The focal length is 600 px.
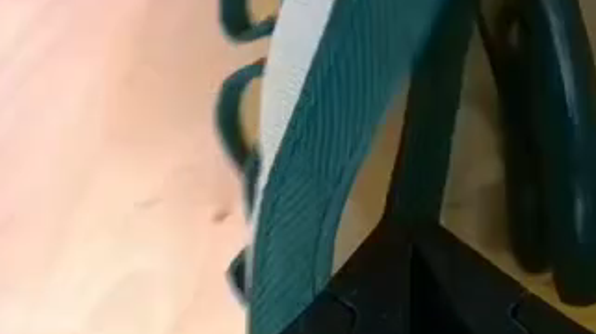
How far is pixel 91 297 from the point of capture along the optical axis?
0.708ft

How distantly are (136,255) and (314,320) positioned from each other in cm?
15.6

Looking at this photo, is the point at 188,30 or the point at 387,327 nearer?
the point at 387,327

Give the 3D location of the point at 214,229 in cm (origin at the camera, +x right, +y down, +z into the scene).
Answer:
(-2.8, 2.1, 21.3)

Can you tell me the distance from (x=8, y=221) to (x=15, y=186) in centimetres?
1.3

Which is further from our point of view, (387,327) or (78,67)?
(78,67)

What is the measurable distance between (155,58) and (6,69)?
0.043 m

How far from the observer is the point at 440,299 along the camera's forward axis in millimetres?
78

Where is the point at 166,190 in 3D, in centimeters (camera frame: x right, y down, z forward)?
(-4.4, 0.8, 20.6)

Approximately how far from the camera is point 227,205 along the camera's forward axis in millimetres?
210

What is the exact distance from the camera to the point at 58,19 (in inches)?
7.20

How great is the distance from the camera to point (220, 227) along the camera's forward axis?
21.3 cm

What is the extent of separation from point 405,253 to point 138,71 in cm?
13.0

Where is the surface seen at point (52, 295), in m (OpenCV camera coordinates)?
(-0.083, 0.044, 0.213)

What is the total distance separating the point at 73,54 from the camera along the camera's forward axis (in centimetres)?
18.7

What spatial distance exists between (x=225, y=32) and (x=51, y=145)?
66 millimetres

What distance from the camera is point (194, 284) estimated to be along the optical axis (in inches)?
8.63

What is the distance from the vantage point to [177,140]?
0.200 meters

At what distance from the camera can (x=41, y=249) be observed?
0.207m
